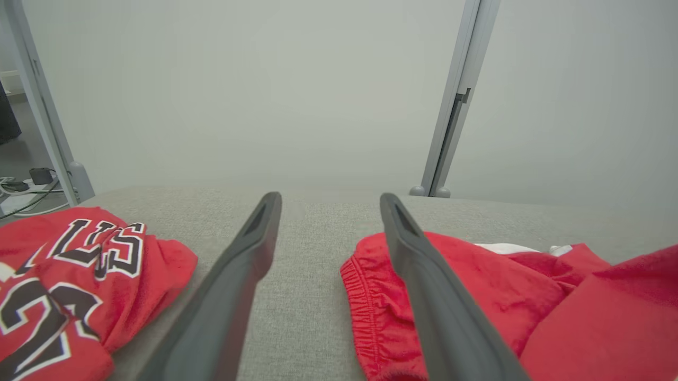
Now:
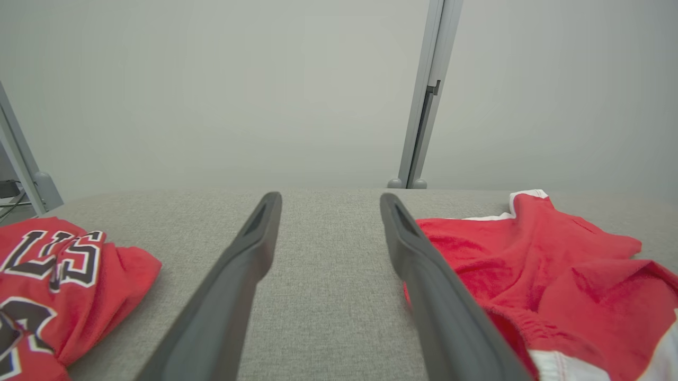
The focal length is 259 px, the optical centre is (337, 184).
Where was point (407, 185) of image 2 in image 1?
[429, 193]
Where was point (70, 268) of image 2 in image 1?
[116, 257]
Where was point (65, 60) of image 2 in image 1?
[105, 56]
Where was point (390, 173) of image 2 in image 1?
[412, 181]
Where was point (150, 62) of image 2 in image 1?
[185, 61]
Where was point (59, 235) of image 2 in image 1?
[102, 224]
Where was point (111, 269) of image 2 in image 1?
[153, 261]
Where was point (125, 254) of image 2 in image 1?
[165, 246]
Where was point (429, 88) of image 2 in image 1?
[458, 95]
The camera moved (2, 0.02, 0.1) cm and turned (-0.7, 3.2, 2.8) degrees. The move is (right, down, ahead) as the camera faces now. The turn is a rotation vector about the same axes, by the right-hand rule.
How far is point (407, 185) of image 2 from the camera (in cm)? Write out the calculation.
Same point in image 1: (429, 193)
Lens distortion: small
Corrected for the turn = (429, 193) rotated by (0.7, -3.2, -2.8) degrees = (413, 186)
Parallax in x = 413 - 407 = 6 px, too small to triangulate
Depth ≈ 74.9 cm
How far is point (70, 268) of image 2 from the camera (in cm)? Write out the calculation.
Same point in image 1: (116, 257)
Lens distortion: too large to triangulate
Depth ≈ 16.8 cm
